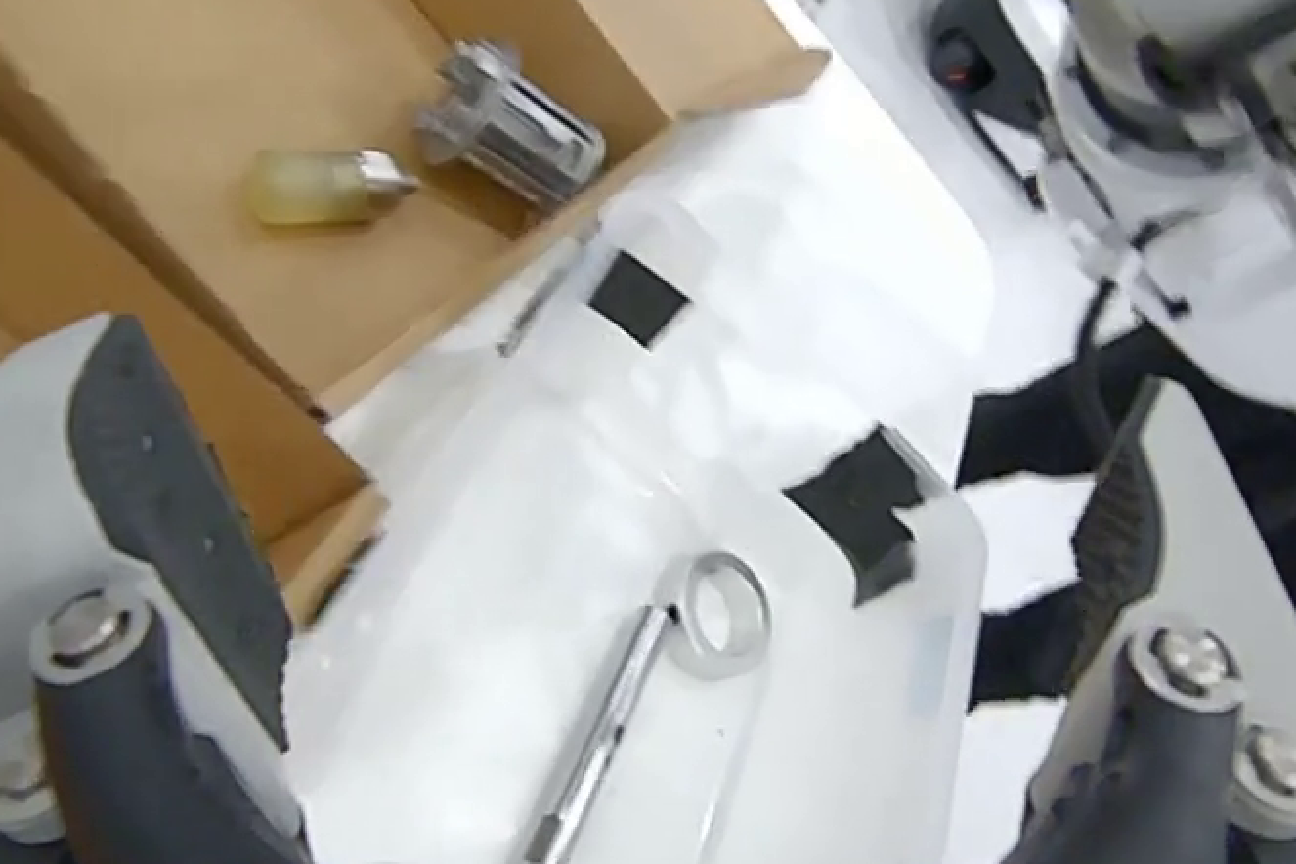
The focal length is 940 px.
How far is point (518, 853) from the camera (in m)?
0.29
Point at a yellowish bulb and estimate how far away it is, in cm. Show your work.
Pixel: (323, 190)
Edges: (243, 191), (417, 187)
Size in the image = √((417 - 243)² + (191 - 187)²) = 174 px
Physical size ≈ 6.0 cm
Distance = focal length · physical size / size in the image = 940 · 6.0 / 174 = 32.4 cm
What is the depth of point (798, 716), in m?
0.40
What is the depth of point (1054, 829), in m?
0.07
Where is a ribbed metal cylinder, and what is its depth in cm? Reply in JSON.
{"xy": [507, 122], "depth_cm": 35.8}
